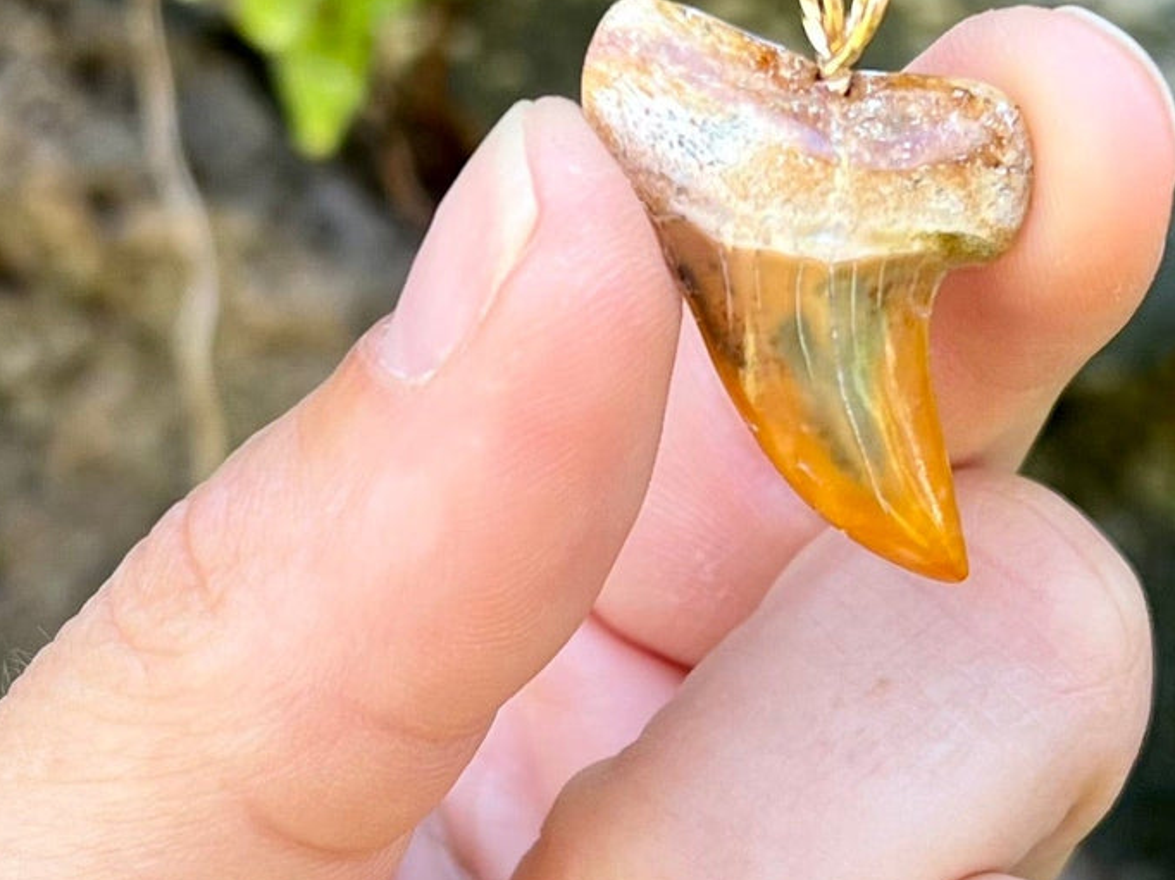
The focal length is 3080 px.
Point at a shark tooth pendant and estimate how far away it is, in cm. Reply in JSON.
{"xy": [819, 235], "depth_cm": 15.4}
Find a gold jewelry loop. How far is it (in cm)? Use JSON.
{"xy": [839, 16], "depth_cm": 16.5}
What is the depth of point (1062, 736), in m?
0.174
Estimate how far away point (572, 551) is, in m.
0.148
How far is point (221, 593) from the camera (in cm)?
14.9
